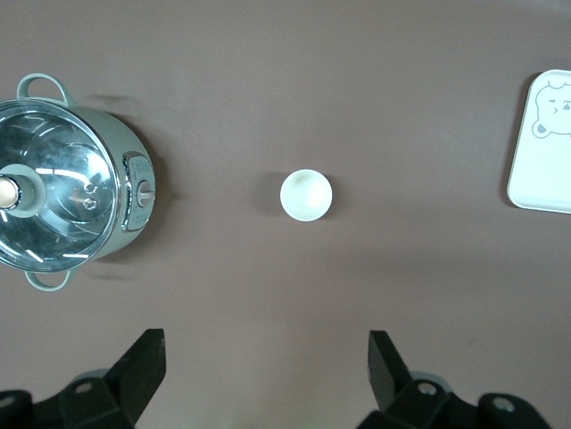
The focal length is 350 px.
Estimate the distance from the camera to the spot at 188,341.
0.651 m.
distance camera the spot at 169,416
0.679 m.
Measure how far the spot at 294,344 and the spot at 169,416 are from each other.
0.296 m.
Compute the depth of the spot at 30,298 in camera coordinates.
0.651 m.
